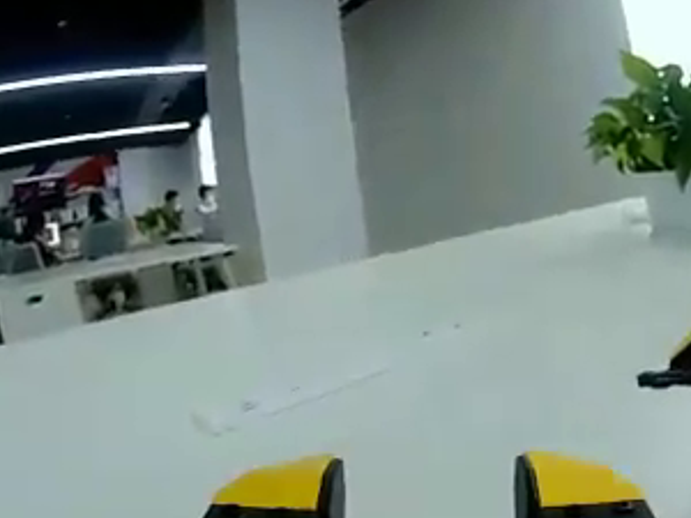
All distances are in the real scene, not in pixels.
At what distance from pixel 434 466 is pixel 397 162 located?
3.550 metres

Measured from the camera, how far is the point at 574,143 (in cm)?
232.7

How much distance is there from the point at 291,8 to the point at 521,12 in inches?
54.97

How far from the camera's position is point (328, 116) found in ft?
9.569

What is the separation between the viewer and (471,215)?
3118 mm

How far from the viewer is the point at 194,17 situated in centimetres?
365.9

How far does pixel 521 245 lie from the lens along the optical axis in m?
0.980

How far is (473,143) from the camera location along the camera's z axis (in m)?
2.980

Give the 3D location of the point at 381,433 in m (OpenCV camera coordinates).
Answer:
(0.022, 0.118, 0.315)

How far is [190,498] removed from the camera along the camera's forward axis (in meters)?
0.260

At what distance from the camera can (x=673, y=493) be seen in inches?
6.90

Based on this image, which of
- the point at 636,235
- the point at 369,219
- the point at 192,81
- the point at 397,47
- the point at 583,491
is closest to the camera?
the point at 583,491

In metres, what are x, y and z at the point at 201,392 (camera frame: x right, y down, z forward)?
(-0.139, 0.126, 0.439)

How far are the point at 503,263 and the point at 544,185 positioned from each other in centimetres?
198.0

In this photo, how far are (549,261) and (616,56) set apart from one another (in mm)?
1863

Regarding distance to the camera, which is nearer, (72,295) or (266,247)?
(72,295)

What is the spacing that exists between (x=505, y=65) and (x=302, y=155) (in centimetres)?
132.2

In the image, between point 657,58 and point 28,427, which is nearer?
point 28,427

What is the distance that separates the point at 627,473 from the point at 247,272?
9.452 ft

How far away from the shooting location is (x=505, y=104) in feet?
8.803

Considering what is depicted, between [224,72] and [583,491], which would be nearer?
[583,491]

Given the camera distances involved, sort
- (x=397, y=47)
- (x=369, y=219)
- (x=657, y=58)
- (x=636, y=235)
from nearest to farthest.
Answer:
(x=636, y=235)
(x=657, y=58)
(x=397, y=47)
(x=369, y=219)

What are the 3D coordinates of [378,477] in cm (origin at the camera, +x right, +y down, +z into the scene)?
(1.6, 12.6, 26.2)
